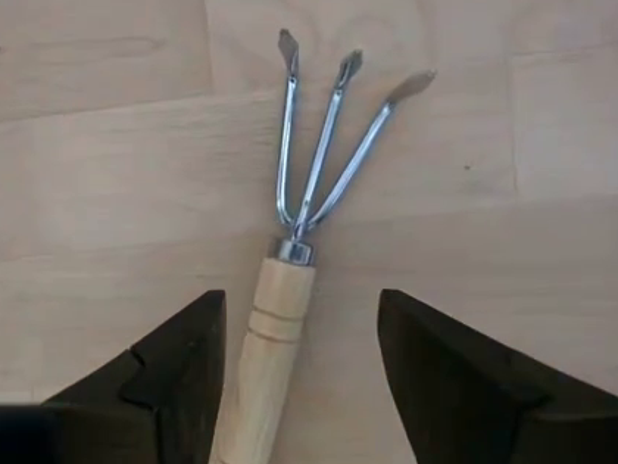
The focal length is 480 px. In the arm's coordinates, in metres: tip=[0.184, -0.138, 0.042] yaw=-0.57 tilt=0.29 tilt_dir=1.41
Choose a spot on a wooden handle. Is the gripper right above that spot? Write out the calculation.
Wooden handle: at (287, 277)
Going straight down, the gripper lands at: (302, 269)
Offset right in the picture ≈ -0.005 m
Offset up in the picture ≈ -0.003 m
Picture right, in the arm's axes = (cos(yaw), sin(yaw)) = (cos(-0.57), sin(-0.57)) = (0.842, -0.540)
Picture up, in the arm's axes = (-sin(yaw), cos(yaw)) = (0.540, 0.842)
Move = offset right · picture right + offset up · picture up = -0.005 · (0.842, -0.540) + (-0.003) · (0.540, 0.842) = (-0.006, 0.000) m
Target = tip + move = (0.184, -0.138) + (-0.006, 0.000) = (0.178, -0.138) m
Length of the move = √((-0.006)² + 0.000²) = 0.006 m
Lined up (within 0.02 m)? 0.006 < 0.02, so yes
